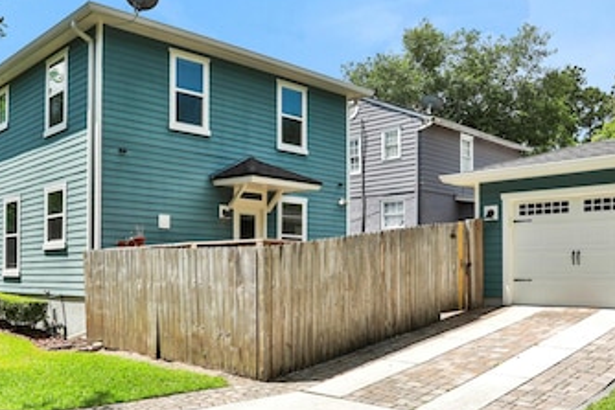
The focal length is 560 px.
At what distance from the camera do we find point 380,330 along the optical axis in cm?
931

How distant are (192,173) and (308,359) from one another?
5894mm

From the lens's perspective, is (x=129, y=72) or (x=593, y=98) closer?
(x=129, y=72)

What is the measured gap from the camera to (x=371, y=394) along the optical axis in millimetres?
6538

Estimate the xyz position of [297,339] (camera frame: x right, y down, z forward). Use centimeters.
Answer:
(-16, 190, 781)

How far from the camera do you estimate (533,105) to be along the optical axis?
35.5 metres

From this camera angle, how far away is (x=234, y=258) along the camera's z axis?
7.72 m

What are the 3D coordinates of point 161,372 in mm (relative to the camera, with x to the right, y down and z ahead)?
(-2064, 2366, 7458)

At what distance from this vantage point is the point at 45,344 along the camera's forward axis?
9337mm

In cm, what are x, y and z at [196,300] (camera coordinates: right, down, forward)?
(-169, 144, 815)

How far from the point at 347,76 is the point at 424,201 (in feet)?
62.7

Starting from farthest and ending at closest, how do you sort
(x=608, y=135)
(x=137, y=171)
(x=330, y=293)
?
(x=608, y=135), (x=137, y=171), (x=330, y=293)

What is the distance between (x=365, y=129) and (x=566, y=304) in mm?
12235

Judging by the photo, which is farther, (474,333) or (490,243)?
(490,243)

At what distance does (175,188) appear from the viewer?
12039 millimetres

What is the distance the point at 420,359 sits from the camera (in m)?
8.10

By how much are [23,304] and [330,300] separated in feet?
20.0

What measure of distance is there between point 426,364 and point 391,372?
1.97 ft

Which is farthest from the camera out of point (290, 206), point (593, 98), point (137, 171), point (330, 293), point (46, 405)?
point (593, 98)

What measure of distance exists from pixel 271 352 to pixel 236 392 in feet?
2.78

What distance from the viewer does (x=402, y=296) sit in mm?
9902

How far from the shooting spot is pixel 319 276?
8256 mm

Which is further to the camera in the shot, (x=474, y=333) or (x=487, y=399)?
(x=474, y=333)
